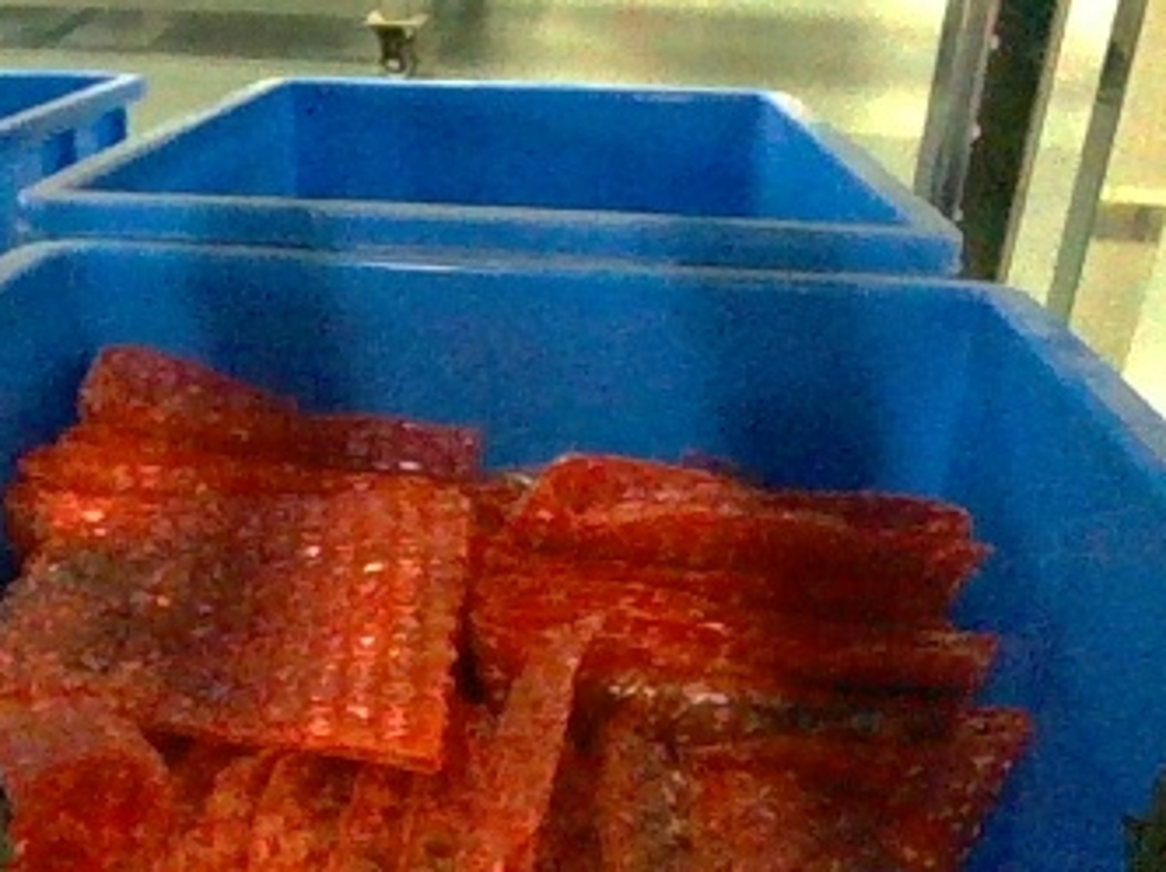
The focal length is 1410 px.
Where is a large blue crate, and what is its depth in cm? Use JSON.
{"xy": [327, 166], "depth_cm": 92.4}
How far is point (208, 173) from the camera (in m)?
0.729
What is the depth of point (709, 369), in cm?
49.0
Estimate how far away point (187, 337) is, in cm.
50.1
